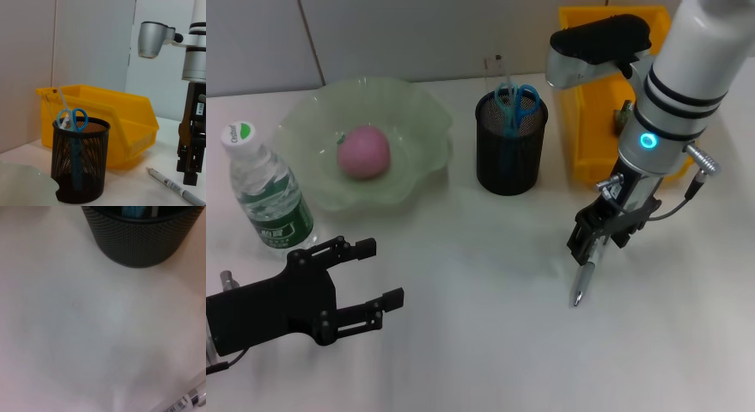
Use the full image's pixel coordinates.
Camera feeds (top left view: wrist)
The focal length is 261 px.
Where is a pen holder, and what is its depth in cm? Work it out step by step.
Pixel: (79, 172)
Edges: (52, 159), (105, 161)
Span in pixels = sqrt((105 - 52)^2 + (161 - 159)^2) = 53 px
Physical span ≈ 7.5 cm
Distance from the camera = focal length * physical span / span in pixels = 261 * 7.5 / 53 = 36.9 cm
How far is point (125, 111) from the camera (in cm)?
57.9
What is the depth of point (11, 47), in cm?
47.4
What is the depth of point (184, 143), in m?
0.370
